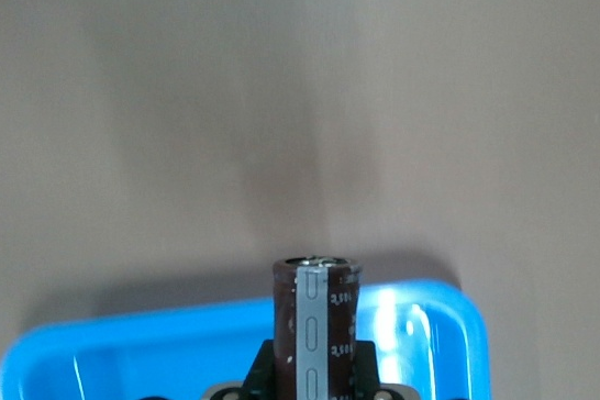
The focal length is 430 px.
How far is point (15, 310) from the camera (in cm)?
24.7
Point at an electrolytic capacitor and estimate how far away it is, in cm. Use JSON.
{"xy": [314, 357], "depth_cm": 13.0}
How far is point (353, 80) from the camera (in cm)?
23.6
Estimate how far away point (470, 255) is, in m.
0.25
